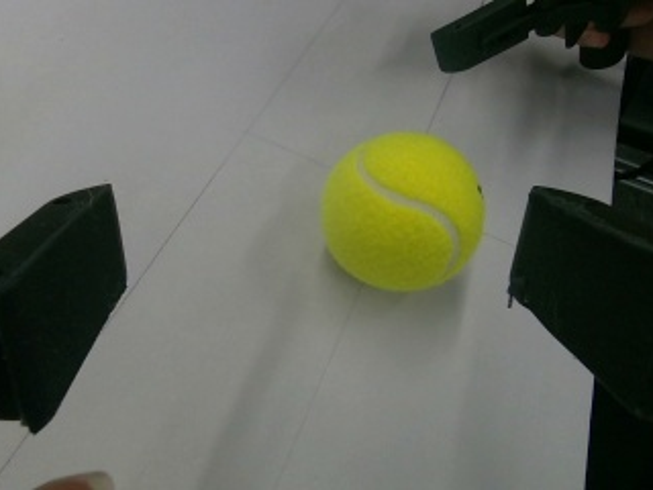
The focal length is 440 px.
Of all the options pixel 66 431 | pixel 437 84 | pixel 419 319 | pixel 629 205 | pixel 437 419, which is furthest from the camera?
pixel 629 205

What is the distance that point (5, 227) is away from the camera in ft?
0.637

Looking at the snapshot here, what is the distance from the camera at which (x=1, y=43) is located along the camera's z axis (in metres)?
0.253

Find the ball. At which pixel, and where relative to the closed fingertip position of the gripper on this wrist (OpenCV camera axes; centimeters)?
[405,209], offset (3.2, -0.8, 5.3)

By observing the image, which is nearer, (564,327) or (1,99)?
(564,327)

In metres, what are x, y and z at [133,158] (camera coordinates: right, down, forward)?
(-0.102, -0.046, 0.226)

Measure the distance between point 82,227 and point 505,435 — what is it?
0.178 metres

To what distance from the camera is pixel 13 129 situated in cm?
22.3

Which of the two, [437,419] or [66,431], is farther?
[437,419]

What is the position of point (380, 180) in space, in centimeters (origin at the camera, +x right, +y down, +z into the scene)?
(1.9, -2.3, 16.4)

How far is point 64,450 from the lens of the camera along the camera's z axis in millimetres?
154

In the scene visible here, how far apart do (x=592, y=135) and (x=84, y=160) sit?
0.986ft

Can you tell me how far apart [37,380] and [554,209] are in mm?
94

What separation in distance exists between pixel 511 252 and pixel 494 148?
0.237ft

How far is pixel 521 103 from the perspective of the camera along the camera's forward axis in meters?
0.297

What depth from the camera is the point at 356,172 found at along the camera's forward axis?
0.561 feet

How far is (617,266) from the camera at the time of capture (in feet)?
0.245

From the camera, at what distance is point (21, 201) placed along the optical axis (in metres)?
0.202
